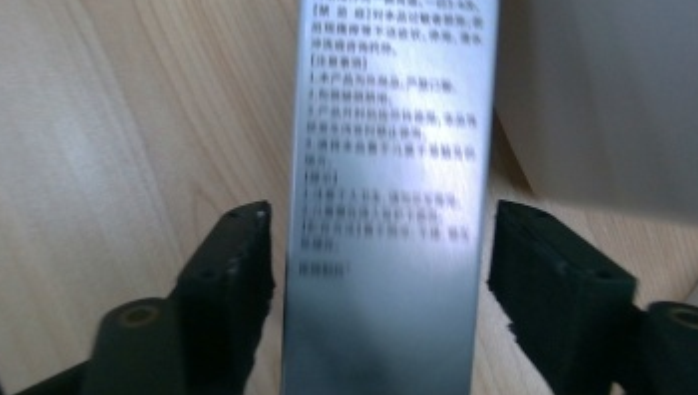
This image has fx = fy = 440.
Operator: What's the difference between how far the spot at pixel [6, 304] is and how far the silvery printed box at [385, 216] is from the camera, in centimetres? Tell me briefly.
Robot: It's 6.4 cm farther away.
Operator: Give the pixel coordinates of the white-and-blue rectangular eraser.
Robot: I can't see the white-and-blue rectangular eraser here.
